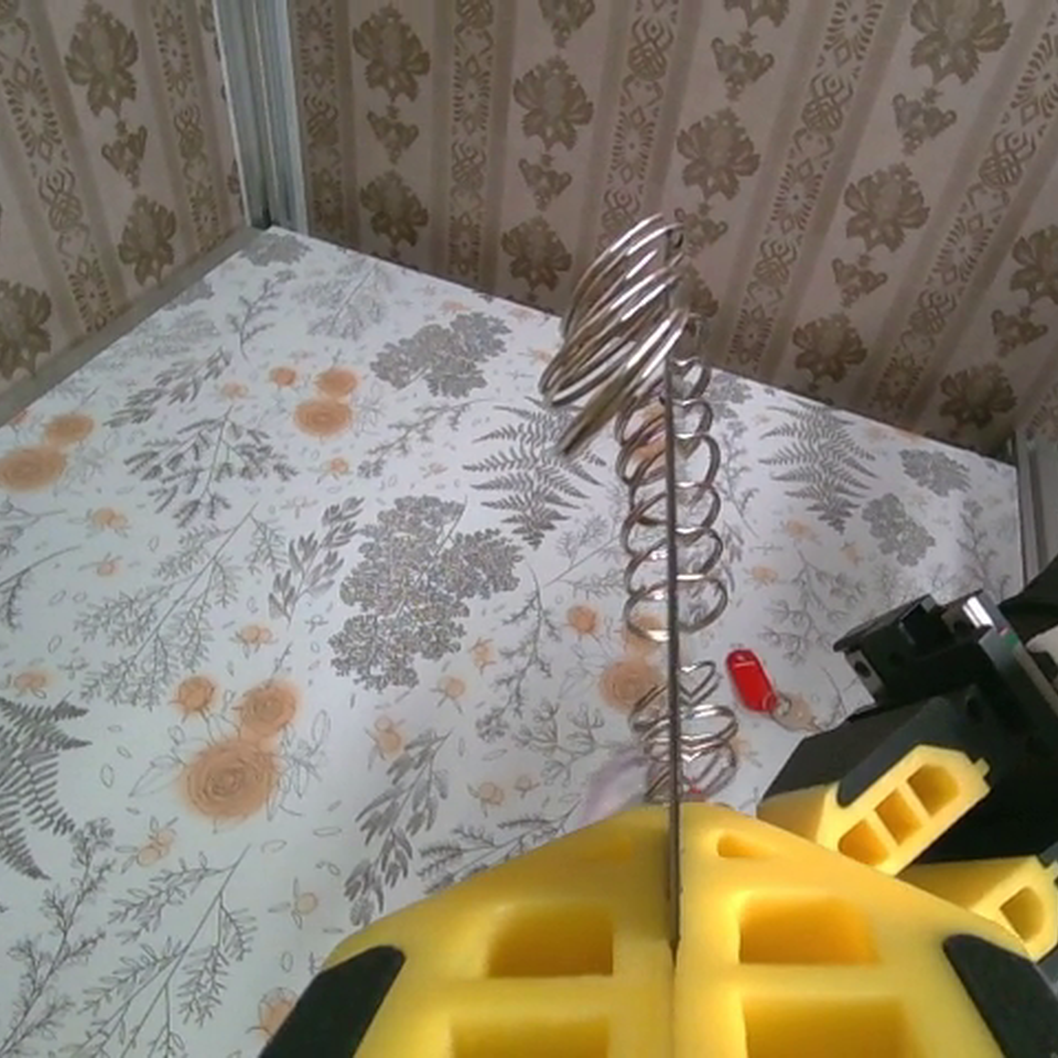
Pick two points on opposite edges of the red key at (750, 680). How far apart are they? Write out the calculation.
Physical span ≈ 4.5 cm
Endpoints: (735, 650), (766, 713)
Apparent span = sqrt((766 - 735)^2 + (713 - 650)^2) = 70 px
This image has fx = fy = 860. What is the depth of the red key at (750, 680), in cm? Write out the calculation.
Depth = focal length * physical span / apparent span = 860 * 4.5 / 70 = 55.3 cm
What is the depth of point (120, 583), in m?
0.497
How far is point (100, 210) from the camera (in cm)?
63.4
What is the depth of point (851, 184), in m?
0.679
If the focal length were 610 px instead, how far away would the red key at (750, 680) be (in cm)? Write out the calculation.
Depth = focal length * physical span / apparent span = 610 * 4.5 / 70 = 39.2 cm
